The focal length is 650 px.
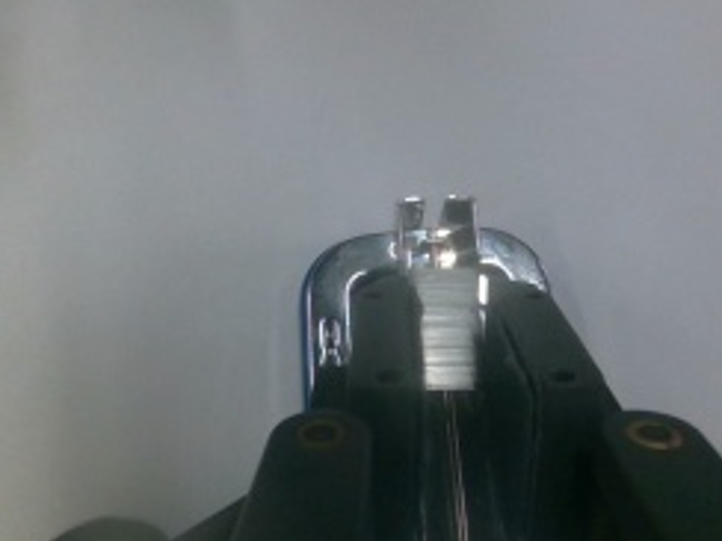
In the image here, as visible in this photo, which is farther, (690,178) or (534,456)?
(690,178)

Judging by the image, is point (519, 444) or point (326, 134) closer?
point (519, 444)

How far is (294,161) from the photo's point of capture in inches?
6.66

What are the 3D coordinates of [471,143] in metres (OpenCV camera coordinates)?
(0.029, -0.033, 0.169)

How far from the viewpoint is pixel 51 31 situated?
18.7 centimetres

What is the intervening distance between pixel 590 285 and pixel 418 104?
6.6 cm

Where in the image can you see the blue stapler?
(421, 305)

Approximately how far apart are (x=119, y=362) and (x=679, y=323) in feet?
0.43

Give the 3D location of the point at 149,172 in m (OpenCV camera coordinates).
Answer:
(-0.054, -0.025, 0.169)

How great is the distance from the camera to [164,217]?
165 millimetres

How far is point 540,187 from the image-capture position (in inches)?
6.46

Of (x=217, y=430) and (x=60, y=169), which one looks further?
(x=60, y=169)

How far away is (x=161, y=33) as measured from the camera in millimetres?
185

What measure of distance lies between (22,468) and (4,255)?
0.05 metres

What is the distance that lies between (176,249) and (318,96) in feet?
0.18

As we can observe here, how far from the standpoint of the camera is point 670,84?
0.17 m

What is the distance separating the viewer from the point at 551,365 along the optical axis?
78 mm

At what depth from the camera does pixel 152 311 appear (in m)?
0.16
